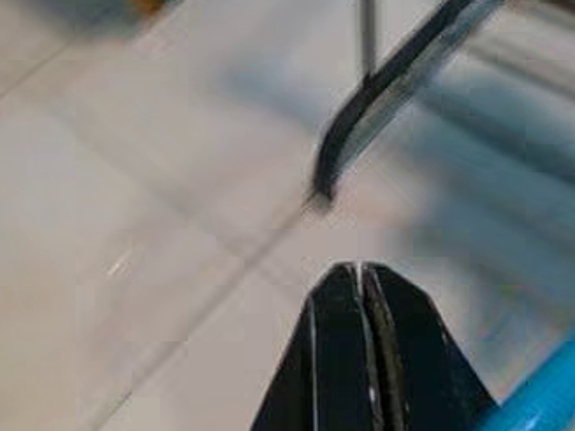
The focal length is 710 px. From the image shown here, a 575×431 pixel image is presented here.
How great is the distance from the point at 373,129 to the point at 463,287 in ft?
0.849

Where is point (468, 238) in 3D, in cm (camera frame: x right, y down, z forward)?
(21.9, 2.7, 86.3)

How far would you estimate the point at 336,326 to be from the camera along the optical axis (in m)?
0.087

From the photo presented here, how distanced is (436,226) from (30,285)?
511mm

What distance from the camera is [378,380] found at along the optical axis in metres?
0.081

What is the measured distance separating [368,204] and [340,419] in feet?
2.748

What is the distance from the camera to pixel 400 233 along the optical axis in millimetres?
879

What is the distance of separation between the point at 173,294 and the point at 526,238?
0.431 m

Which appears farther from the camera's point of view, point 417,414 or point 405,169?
point 405,169

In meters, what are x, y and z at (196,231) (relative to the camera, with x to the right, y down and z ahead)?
(-0.117, 0.019, 0.916)

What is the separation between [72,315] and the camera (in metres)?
0.875

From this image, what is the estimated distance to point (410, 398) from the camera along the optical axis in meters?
0.078

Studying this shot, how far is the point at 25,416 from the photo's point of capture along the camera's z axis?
0.820 metres

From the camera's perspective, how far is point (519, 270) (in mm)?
833

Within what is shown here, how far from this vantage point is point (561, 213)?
0.863m

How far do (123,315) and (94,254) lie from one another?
10.0 cm

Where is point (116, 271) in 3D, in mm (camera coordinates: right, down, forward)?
(-213, 69, 899)

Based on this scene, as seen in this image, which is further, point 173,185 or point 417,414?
point 173,185

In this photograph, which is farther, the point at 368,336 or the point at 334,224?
the point at 334,224

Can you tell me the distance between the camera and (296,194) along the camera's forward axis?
3.048 ft

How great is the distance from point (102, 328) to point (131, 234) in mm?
127
